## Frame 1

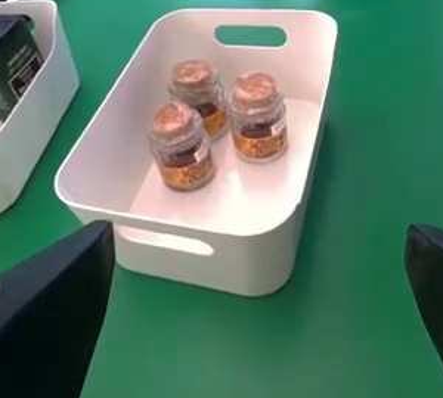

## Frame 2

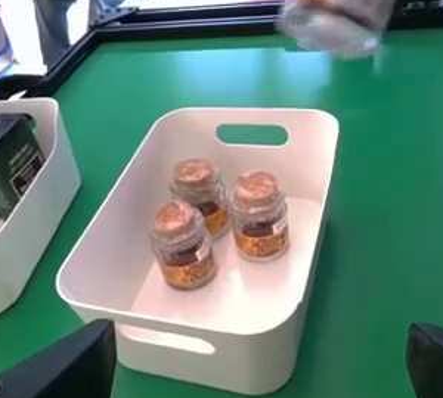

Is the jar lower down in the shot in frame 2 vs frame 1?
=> yes
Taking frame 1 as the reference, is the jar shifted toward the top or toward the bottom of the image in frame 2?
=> toward the bottom
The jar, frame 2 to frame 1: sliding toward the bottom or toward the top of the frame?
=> toward the top
